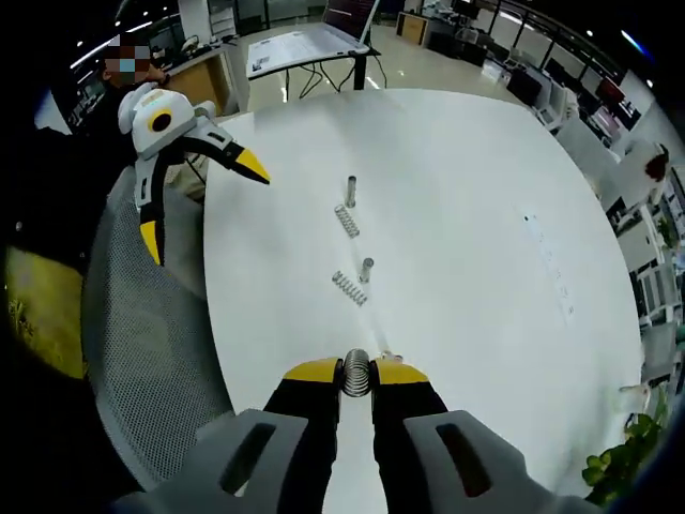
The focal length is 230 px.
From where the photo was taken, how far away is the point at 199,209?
1.076 feet

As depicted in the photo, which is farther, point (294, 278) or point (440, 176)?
point (440, 176)

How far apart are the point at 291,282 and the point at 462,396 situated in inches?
11.15

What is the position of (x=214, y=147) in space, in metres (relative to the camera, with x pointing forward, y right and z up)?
(0.195, -0.153, 0.127)

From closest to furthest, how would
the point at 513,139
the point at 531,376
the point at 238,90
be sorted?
the point at 531,376
the point at 513,139
the point at 238,90

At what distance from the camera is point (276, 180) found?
0.354 meters

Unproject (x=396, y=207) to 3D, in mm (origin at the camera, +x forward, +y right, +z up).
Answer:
(343, 70, 85)

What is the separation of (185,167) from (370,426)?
84.9 centimetres

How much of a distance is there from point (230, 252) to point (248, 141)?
0.259 metres

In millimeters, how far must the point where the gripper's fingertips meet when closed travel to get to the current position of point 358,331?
149

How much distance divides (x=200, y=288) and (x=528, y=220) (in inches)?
24.21

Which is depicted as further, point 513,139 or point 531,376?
point 513,139

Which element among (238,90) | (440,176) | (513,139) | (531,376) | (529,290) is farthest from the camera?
(238,90)

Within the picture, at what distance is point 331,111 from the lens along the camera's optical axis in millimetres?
440

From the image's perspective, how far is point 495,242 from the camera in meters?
0.330

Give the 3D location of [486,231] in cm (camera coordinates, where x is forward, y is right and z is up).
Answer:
(33.7, 23.0, 5.1)

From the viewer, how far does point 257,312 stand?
0.274 m

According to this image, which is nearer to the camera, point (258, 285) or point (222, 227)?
point (258, 285)

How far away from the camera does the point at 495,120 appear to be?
0.498 meters

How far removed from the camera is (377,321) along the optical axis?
0.911 ft

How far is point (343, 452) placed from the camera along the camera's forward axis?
0.693ft

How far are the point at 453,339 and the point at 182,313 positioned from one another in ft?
1.246

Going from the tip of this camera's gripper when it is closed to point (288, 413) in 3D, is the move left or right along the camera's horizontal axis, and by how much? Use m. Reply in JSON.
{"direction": "left", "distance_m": 0.025}

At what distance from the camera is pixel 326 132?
0.408 meters

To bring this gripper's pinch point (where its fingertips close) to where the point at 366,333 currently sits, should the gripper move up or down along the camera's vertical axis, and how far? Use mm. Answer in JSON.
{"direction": "down", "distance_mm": 28}

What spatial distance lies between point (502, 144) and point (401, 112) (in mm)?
287

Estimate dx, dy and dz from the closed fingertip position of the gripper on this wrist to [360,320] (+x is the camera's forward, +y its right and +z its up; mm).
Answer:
(152, 6, -12)
